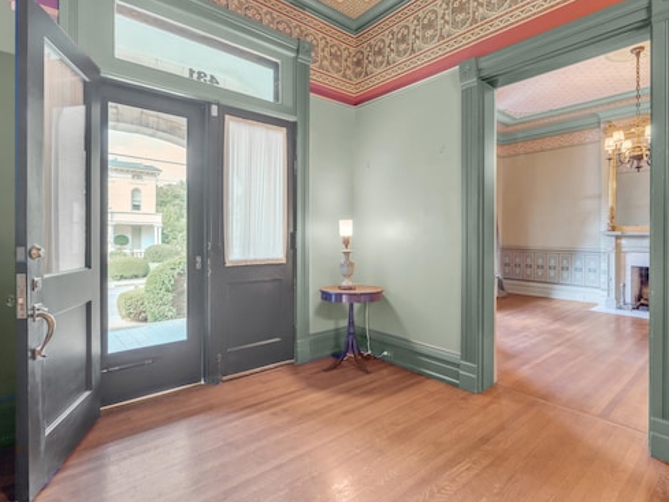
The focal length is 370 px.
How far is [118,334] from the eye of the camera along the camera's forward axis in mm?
2929

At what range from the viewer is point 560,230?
705 cm

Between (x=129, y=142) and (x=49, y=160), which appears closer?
(x=49, y=160)

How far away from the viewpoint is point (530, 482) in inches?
76.1

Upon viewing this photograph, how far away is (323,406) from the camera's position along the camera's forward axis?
2.82 metres

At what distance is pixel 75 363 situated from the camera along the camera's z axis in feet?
7.67

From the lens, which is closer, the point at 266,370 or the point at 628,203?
the point at 266,370

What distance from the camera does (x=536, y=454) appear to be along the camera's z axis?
7.14ft

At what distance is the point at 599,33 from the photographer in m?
2.27

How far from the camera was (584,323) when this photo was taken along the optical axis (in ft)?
17.2

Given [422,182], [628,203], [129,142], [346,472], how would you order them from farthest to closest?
[628,203], [422,182], [129,142], [346,472]

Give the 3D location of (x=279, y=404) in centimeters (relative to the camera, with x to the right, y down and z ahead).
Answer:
(-41, 115, 288)

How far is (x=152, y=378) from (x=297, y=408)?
119 centimetres

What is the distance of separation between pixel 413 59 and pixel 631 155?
354cm

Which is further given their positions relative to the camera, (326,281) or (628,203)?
(628,203)

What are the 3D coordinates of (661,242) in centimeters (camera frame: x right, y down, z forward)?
(190, -5, 207)

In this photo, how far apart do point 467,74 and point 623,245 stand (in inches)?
204

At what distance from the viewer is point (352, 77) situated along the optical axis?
4.06 metres

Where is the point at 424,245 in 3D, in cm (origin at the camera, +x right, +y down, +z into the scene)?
(85, -6, 343)

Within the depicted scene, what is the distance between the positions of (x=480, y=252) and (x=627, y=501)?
172 centimetres

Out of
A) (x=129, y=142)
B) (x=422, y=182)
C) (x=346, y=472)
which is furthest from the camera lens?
(x=422, y=182)

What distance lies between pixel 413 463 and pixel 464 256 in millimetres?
1629

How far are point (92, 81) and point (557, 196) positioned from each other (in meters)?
7.52
